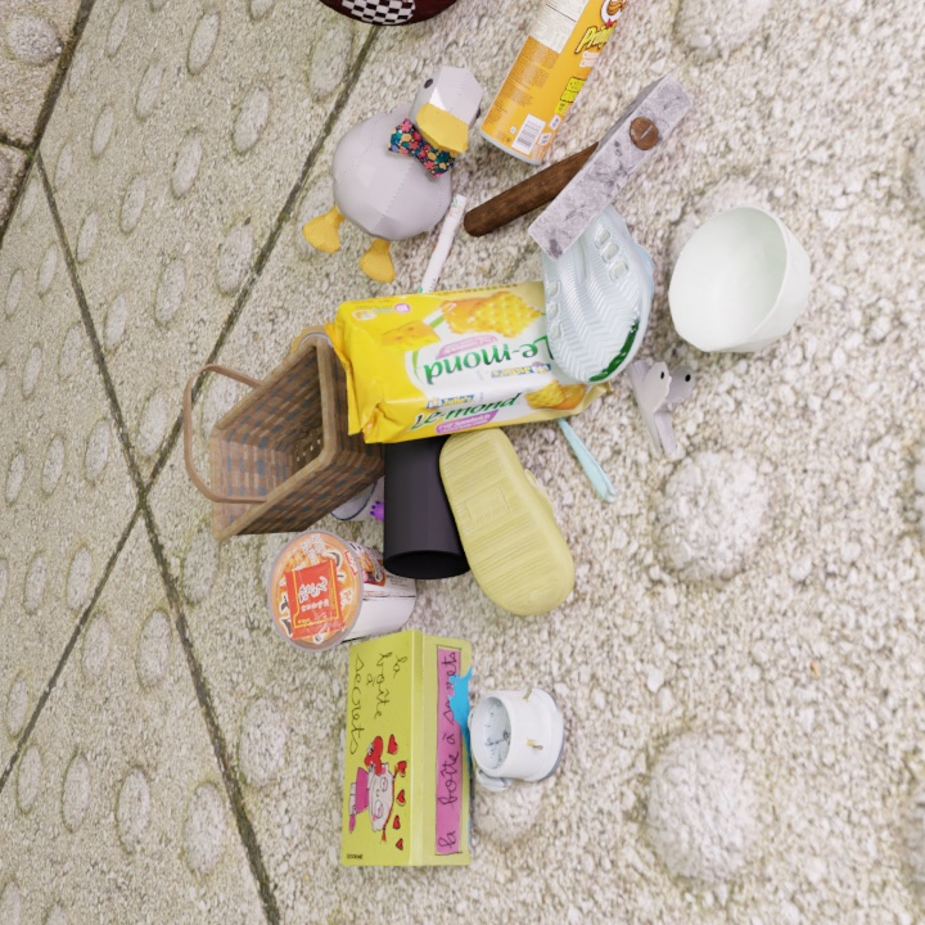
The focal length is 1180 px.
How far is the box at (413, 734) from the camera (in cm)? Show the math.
Opposite edges: (409, 629), (404, 867)
Physical span ≈ 23.4 cm
Span in pixels = √((409 − 404)² + (867 − 629)²) = 238 px
Depth = focal length × physical span / span in pixels = 1180 × 23.4 / 238 = 116.0 cm
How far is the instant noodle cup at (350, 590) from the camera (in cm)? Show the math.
Opposite edges: (267, 590), (416, 590)
Physical span ≈ 15.6 cm
Span in pixels = 416 − 267 = 149 px
Depth = focal length × physical span / span in pixels = 1180 × 15.6 / 149 = 123.5 cm
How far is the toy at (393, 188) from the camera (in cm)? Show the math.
Opposite edges: (466, 69), (364, 272)
Physical span ≈ 25.1 cm
Span in pixels = √((466 − 364)² + (272 − 69)²) = 227 px
Depth = focal length × physical span / span in pixels = 1180 × 25.1 / 227 = 130.5 cm
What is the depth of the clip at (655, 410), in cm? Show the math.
Opposite edges: (664, 362), (664, 455)
Physical span ≈ 8.0 cm
Span in pixels = 455 − 362 = 93 px
Depth = focal length × physical span / span in pixels = 1180 × 8.0 / 93 = 101.5 cm
